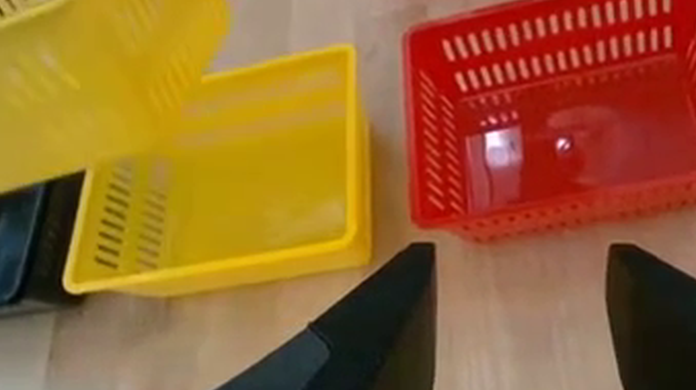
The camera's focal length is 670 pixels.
[INFO] farther target (pixel (118, 25), the flat yellow basket at (224, 179)): the flat yellow basket at (224, 179)
[INFO] pixel (411, 107) distance to camera: 311 mm
[INFO] 3D distance between pixel (411, 107) and pixel (280, 317): 130 mm
